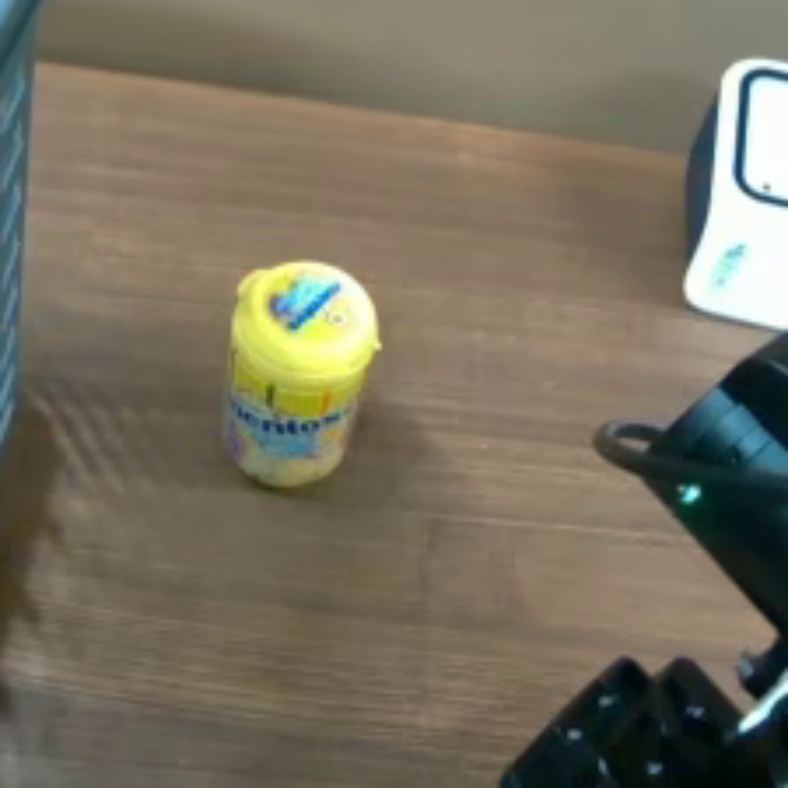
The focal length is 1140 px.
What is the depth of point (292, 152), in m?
0.648
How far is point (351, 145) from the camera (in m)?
0.658
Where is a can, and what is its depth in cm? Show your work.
Position in the image: (302, 334)
Edges: (228, 368), (361, 380)
Span in pixels = √((361 - 228)² + (380 - 368)²) = 134 px
Actual span ≈ 5.3 cm
Depth = focal length · actual span / span in pixels = 1140 · 5.3 / 134 = 45.1 cm
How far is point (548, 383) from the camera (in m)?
0.553
